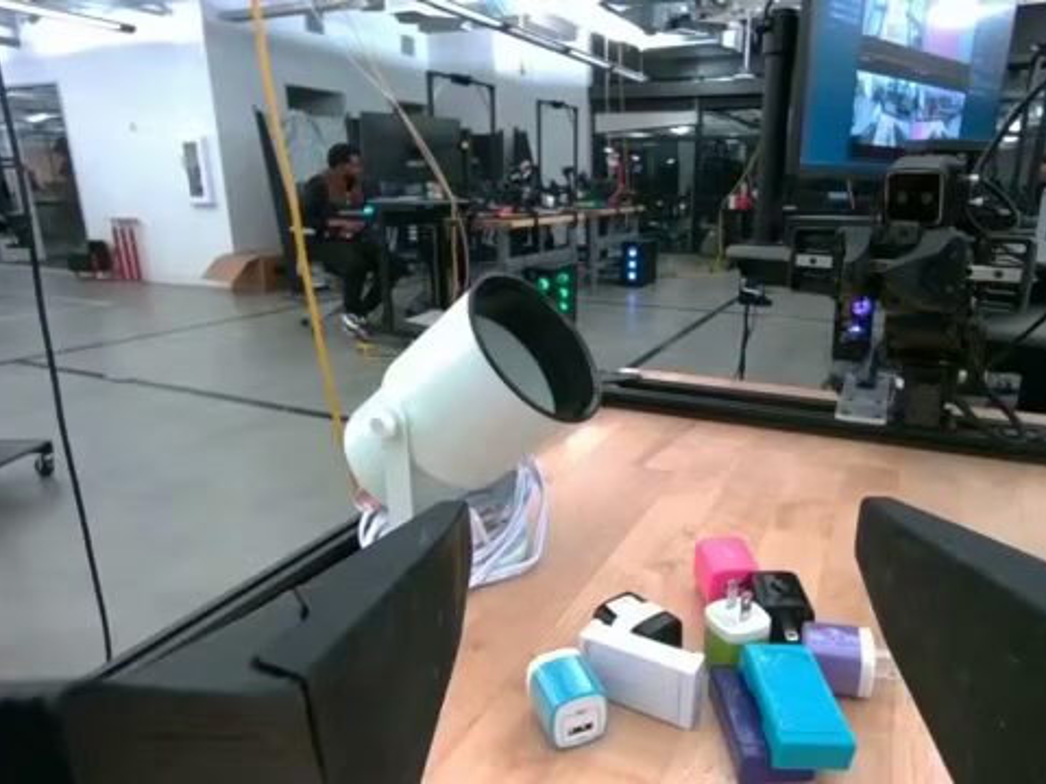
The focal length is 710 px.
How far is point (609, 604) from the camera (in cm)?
38.6
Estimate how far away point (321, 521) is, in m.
2.362
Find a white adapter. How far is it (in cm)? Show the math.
Location: (650, 674)
Opposite edges: (584, 656), (703, 693)
Apparent span = √((703 - 584)² + (693 - 656)²) = 125 px
Real span ≈ 6.4 cm
Depth = focal length × real span / apparent span = 710 × 6.4 / 125 = 36.4 cm
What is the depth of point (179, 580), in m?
2.017
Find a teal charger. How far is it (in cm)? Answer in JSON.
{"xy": [811, 739], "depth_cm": 29.8}
